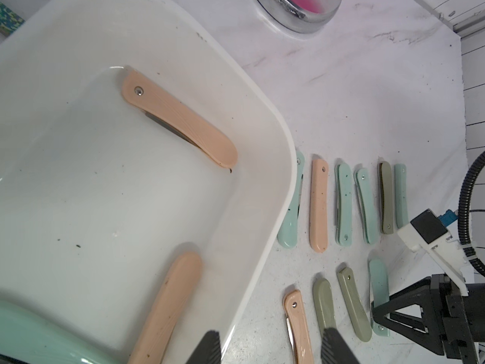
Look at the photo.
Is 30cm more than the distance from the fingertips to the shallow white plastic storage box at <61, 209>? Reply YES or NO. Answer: YES.
